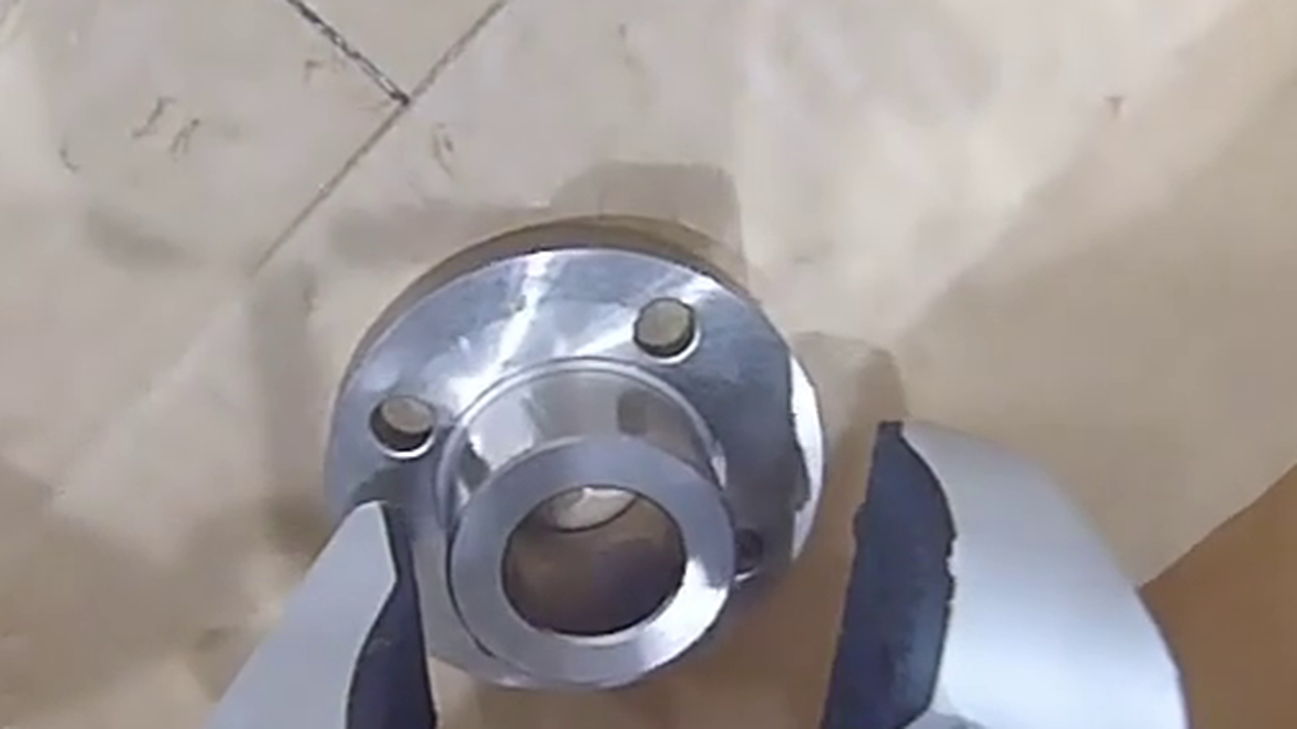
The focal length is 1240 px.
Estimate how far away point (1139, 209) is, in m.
0.136
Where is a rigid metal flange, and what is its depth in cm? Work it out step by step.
Location: (586, 427)
Endpoints: (445, 264), (708, 634)
Size in the image = √((708 - 445)² + (634 - 264)²) = 454 px
Physical size ≈ 4.7 cm
Depth = focal length · physical size / size in the image = 1240 · 4.7 / 454 = 12.8 cm
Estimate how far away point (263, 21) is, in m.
0.117
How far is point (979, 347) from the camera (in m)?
0.143
